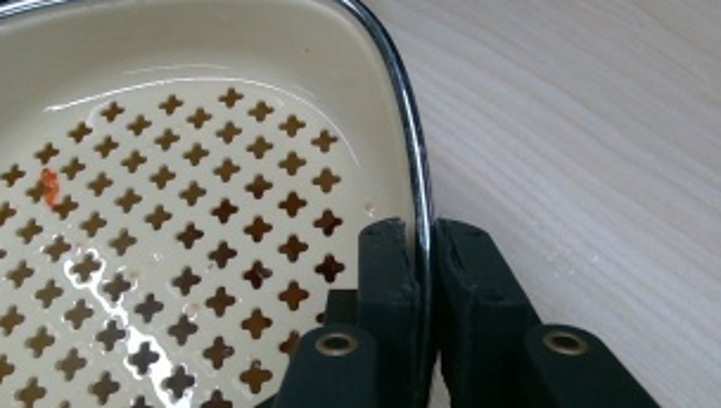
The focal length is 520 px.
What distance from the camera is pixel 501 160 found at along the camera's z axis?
25.7cm

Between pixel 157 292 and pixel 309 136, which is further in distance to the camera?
pixel 309 136

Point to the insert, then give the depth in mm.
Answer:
[143,264], 124 mm

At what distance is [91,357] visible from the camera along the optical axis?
0.364 feet

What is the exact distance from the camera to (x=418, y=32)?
11.74 inches

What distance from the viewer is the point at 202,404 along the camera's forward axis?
101mm

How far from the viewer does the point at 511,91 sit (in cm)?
27.5

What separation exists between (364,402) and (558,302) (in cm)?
18.8

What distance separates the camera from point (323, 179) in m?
0.133

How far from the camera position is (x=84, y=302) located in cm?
12.0

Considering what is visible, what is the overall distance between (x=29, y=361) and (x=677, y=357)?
8.99 inches

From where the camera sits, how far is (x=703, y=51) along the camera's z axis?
275 millimetres

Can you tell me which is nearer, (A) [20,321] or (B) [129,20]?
(A) [20,321]

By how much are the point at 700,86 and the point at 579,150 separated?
77mm

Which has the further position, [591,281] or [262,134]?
[591,281]

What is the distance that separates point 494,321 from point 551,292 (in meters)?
0.168

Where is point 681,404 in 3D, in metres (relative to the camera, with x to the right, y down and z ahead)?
(0.130, 0.081, 0.201)

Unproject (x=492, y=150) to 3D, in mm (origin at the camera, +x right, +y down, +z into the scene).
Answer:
(66, -27, 260)
